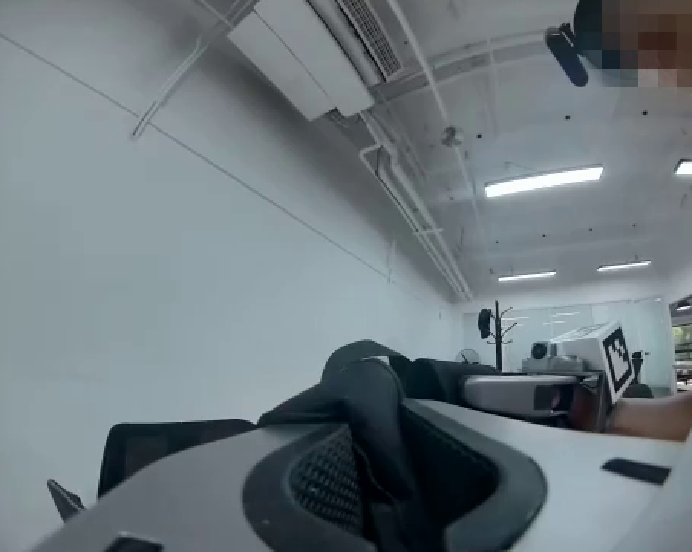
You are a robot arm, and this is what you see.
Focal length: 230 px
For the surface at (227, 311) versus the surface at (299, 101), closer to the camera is the surface at (227, 311).
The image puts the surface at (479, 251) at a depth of 4.7 m.
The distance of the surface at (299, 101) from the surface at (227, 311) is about 1.5 m.
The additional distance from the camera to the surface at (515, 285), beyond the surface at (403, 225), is 1.4 m.
